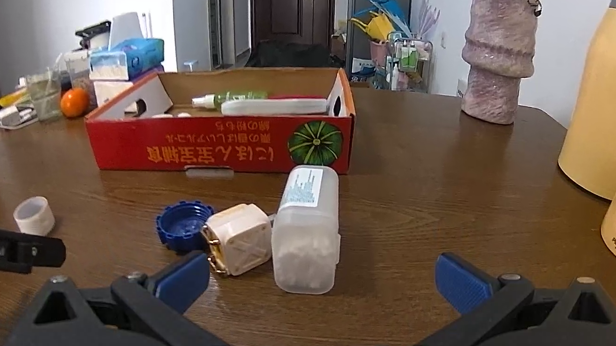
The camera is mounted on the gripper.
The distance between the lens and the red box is 14 in.
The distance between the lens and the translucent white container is 9 in.
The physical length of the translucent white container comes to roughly 4 in.
